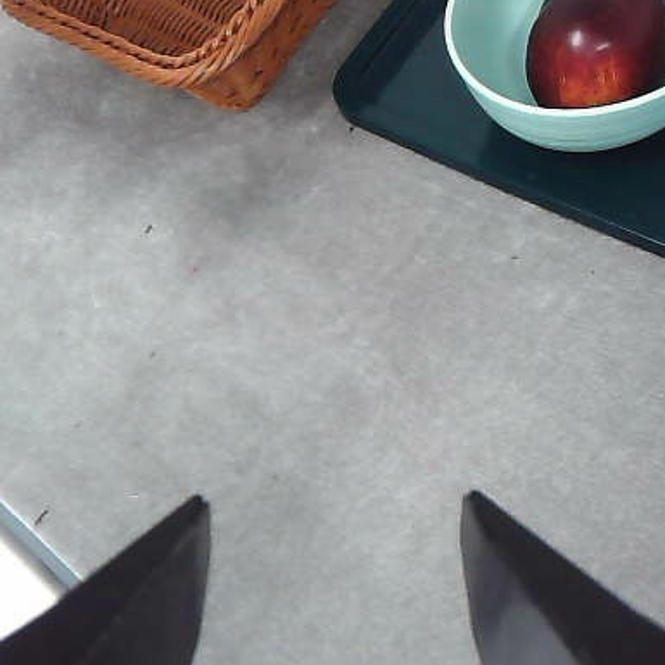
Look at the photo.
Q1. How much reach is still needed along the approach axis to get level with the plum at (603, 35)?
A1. Approximately 9.1 in

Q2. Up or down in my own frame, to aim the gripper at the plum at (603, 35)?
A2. Up

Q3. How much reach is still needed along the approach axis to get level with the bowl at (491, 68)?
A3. Approximately 10.8 in

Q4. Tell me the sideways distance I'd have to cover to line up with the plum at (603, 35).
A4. 4.3 in to the right

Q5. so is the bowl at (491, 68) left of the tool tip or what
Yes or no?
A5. No

